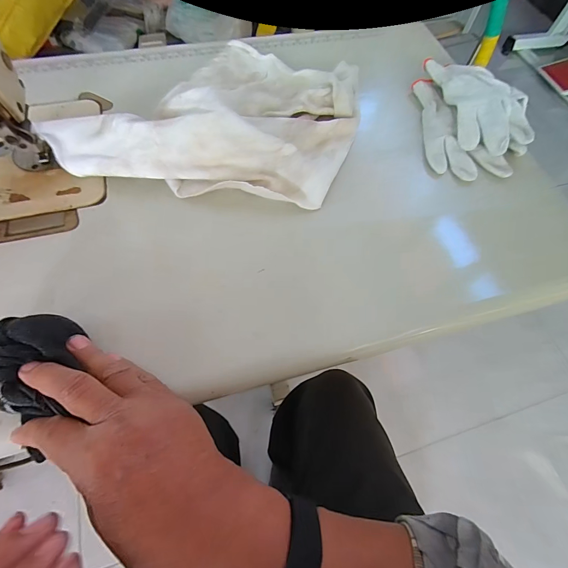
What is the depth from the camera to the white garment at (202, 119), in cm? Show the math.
Edges: (35, 124), (347, 154)
Actual size parallel to the image plane ≈ 38.3 cm
Size in the image = √((347 - 35)² + (154 - 124)²) = 313 px
Focal length ≈ 320 px
Distance = focal length · actual size / size in the image = 320 · 38.3 / 313 = 39.2 cm
